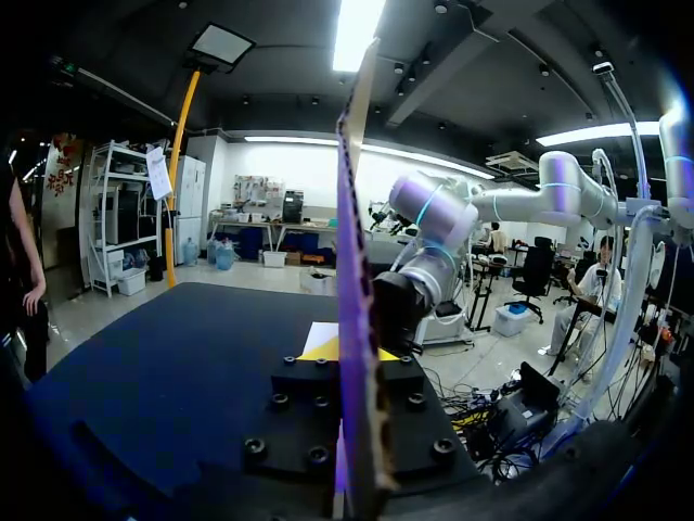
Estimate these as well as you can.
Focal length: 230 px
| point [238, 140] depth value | 442.2 centimeters |
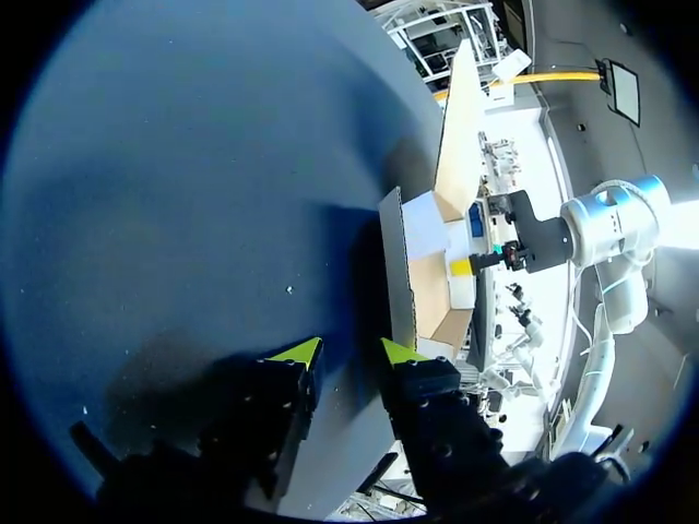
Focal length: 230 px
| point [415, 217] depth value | 15.7 centimeters |
